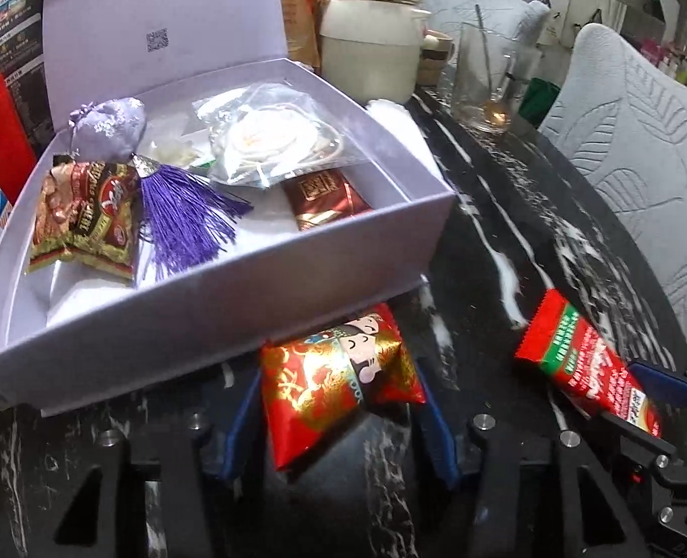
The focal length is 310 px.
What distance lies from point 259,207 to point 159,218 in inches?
2.40

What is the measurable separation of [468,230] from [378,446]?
0.14 m

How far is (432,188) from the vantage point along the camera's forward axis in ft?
0.40

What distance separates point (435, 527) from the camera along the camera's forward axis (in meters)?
0.09

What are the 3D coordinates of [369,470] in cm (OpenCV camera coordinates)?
(1.1, 7.5, 10.4)

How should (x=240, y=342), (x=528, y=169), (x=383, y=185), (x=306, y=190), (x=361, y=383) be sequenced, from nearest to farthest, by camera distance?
(x=361, y=383)
(x=240, y=342)
(x=383, y=185)
(x=306, y=190)
(x=528, y=169)

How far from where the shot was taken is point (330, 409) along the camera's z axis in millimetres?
89

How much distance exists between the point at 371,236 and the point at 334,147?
7.6 cm

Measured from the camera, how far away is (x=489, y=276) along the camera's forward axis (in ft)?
0.54

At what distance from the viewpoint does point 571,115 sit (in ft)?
0.93

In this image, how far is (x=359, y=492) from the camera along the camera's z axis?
0.322ft

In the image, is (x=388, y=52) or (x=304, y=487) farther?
(x=388, y=52)

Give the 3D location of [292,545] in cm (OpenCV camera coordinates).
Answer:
(-1.8, 10.1, 8.3)

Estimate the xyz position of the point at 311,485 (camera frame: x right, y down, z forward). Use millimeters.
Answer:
(-12, 79, 99)

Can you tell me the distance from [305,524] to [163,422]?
0.07 m

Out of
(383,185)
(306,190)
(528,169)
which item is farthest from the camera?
(528,169)

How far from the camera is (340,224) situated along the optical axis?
0.10 m

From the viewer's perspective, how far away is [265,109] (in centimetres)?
16.7

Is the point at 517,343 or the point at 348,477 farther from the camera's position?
the point at 517,343

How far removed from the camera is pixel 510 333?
143 millimetres

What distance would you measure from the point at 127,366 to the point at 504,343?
0.566 ft

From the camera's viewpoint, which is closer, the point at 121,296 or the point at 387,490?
the point at 121,296

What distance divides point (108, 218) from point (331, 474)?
16.2 cm
